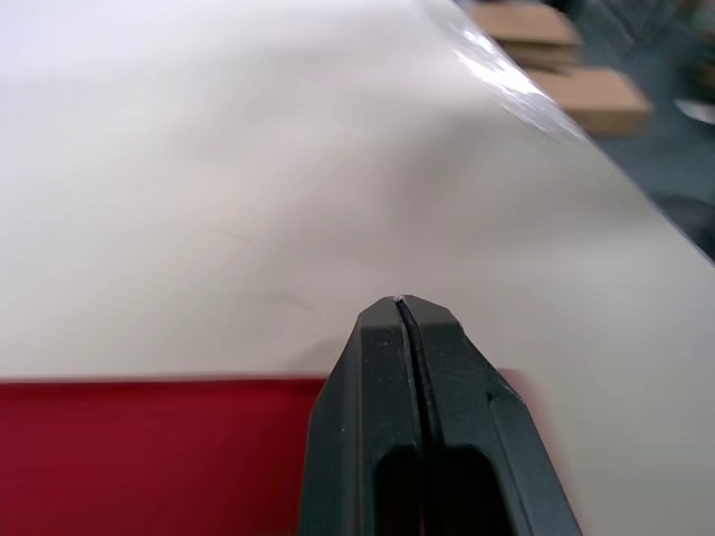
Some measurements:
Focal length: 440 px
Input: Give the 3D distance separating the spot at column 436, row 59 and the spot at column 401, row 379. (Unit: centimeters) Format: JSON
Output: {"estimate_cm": 25.4}
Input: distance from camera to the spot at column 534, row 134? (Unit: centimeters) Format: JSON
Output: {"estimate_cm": 22.4}
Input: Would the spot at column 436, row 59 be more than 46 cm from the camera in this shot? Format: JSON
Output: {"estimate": false}
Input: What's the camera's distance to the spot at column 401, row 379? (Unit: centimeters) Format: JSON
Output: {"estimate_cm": 6.5}
